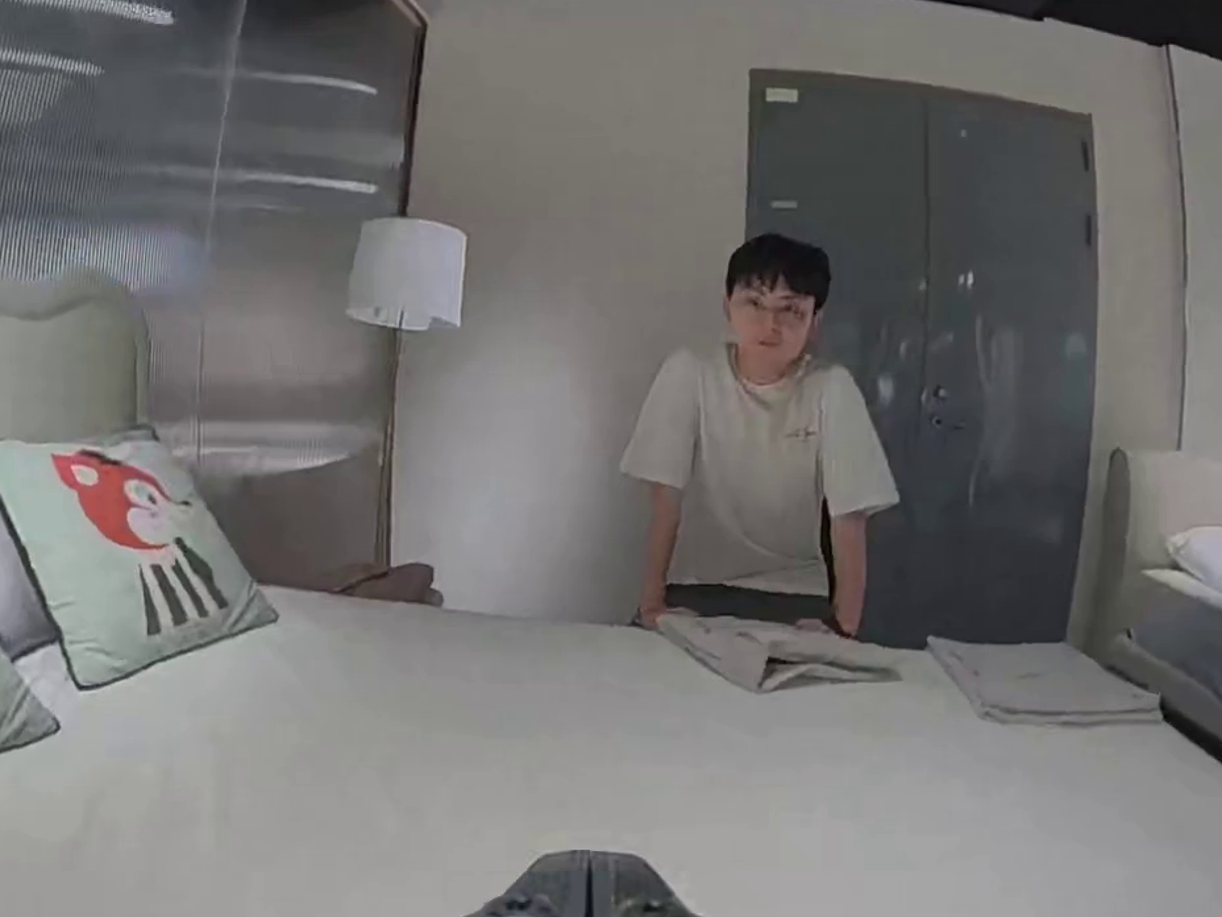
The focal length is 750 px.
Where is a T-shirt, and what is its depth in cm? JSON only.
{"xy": [756, 460], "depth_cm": 143.3}
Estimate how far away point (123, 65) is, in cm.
124.1
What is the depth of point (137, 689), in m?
0.83
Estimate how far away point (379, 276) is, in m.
2.07
